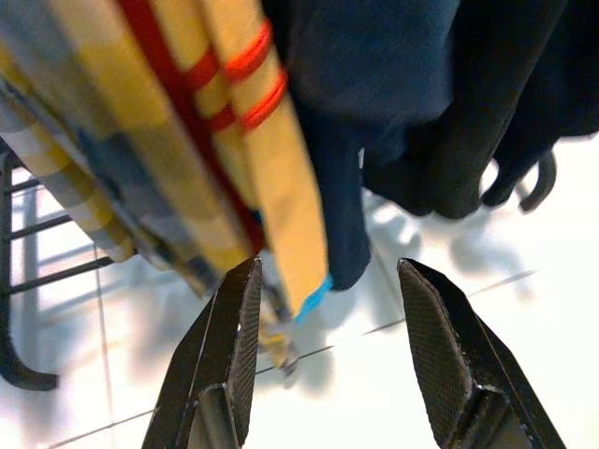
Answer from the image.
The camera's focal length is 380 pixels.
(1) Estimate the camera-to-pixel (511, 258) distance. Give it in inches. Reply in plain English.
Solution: In camera coordinates, pixel (511, 258) has a depth of 28.2 in.
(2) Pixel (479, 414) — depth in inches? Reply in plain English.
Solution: Pixel (479, 414) has a depth from the camera of 2.7 in.
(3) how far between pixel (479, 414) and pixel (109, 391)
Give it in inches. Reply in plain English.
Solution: The actual distance between pixel (479, 414) and pixel (109, 391) is close to 28.5 in.
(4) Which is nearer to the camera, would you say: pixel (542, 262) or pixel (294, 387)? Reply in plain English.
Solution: Of pixel (542, 262) and pixel (294, 387), nearest the camera position is pixel (294, 387).
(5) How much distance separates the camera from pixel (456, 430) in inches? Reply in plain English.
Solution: Pixel (456, 430) is at a depth of 2.9 in.
